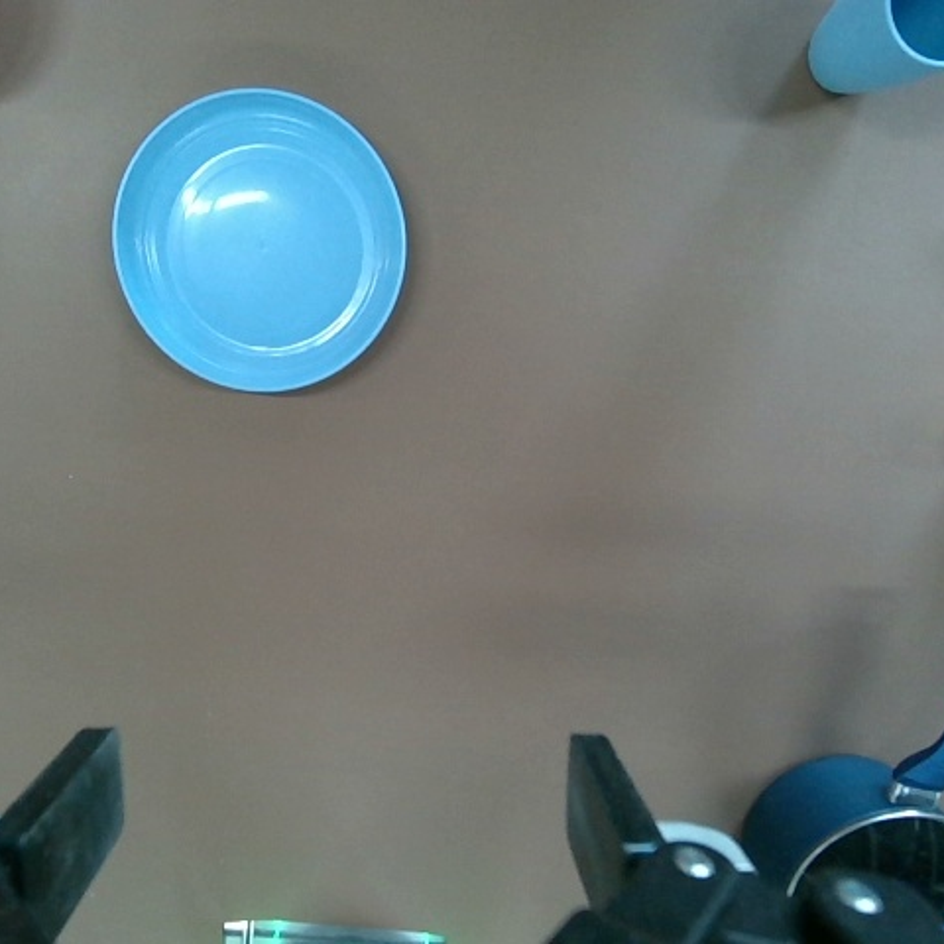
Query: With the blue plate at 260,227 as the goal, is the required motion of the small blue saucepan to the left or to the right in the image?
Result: Left
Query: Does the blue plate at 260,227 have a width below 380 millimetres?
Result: Yes
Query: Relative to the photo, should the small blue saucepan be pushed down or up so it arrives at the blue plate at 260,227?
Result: Up
